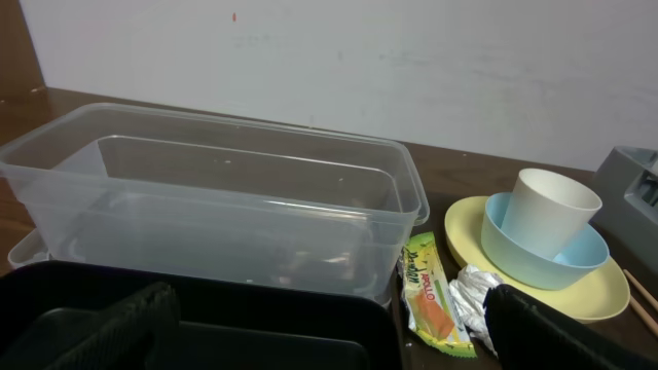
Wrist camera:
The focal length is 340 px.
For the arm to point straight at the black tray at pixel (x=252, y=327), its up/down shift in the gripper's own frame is 5 inches down.
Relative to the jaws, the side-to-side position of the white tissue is 5 inches to the right.
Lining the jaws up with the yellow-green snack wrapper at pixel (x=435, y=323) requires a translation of 3 inches to the right and 6 inches down.
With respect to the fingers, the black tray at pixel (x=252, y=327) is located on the left.
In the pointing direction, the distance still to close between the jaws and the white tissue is 6 inches.
